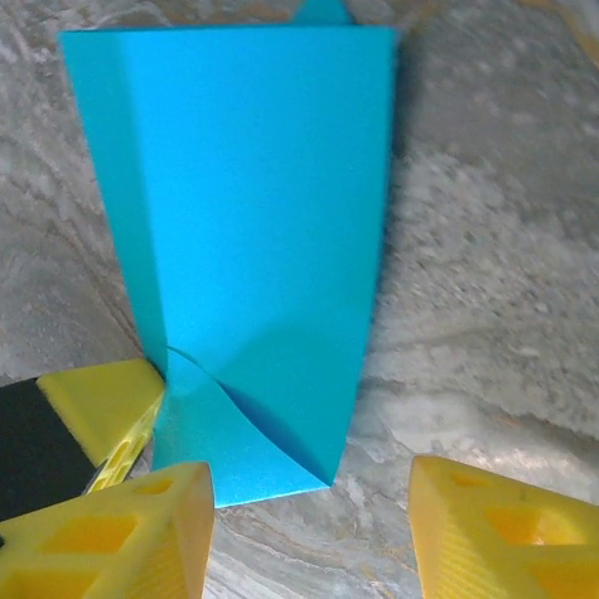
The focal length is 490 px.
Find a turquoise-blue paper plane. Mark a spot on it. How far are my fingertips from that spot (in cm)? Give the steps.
Where the fingertips would meet: pixel (312, 483), depth ≈ 9.3 cm
Turquoise-blue paper plane: pixel (238, 139), depth ≈ 11.2 cm
Forward = object depth - fingertip depth = 11.2 - 9.3 = 1.9 cm
Right of the fingertips ≈ -1.6 cm
Down from the fingertips ≈ -7.1 cm
Distance = √(forward² + right² + down²) = √(1.9² + (-1.6)² + (-7.1)²) = 7.5 cm
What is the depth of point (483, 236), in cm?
9.1
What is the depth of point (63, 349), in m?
0.243
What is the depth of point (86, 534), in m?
0.071
